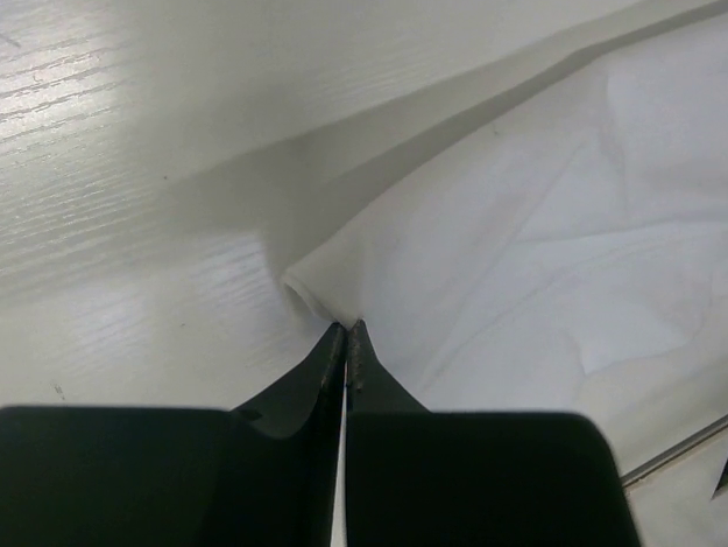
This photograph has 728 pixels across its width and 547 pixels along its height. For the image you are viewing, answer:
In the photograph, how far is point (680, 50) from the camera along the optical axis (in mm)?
206

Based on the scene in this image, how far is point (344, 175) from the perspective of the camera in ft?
0.581

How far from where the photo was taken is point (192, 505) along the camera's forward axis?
30mm

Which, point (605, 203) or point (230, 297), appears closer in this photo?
point (230, 297)

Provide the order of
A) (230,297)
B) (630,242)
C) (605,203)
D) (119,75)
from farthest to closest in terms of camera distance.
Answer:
(630,242)
(605,203)
(230,297)
(119,75)

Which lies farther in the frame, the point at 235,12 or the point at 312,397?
the point at 235,12

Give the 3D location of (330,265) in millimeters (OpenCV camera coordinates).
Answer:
(-14, -3, 191)

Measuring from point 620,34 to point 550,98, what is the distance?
40mm

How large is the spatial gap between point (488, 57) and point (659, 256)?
176 mm

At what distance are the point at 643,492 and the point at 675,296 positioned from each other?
0.698 feet

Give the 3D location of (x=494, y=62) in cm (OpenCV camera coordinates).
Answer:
(5.1, -8.3, 17.8)

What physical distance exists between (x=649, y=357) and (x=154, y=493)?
1.187 feet

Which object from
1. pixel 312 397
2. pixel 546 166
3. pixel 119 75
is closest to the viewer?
pixel 312 397

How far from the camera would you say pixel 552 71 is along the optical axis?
0.189 metres

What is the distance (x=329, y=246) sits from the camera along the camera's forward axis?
0.188m

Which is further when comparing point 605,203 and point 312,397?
point 605,203

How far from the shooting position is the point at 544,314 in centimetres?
25.7

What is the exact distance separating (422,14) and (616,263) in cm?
18.1

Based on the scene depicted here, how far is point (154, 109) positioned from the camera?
0.144 m

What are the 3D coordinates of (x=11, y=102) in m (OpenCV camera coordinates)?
(-0.101, -0.049, 0.131)

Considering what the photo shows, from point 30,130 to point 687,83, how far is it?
0.884 ft

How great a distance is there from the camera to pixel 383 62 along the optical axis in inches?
6.43

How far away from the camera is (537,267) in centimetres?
23.8
